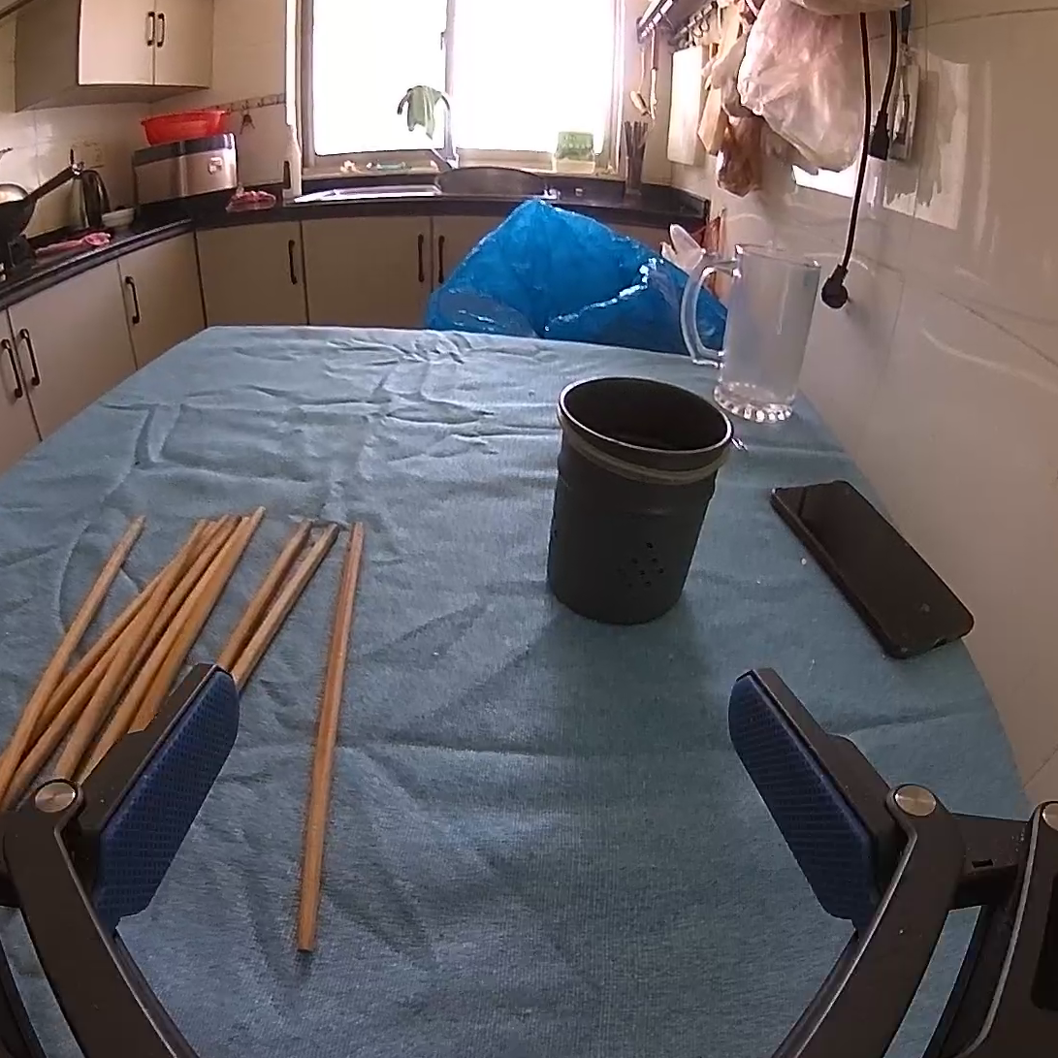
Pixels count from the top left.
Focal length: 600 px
distance camera the blue plastic bag
A) 0.842 meters B) 0.454 meters
Answer: A
Give your best guess for how wide the dark holder cup is.
A) 0.104 meters B) 0.069 meters
Answer: B
How long is the dark holder cup please?
A) 0.242 meters B) 0.122 meters
Answer: B
How far is the dark holder cup at 621,490 away from the black phone at 907,604?
A) 0.204 meters B) 0.405 meters C) 0.103 meters
Answer: A
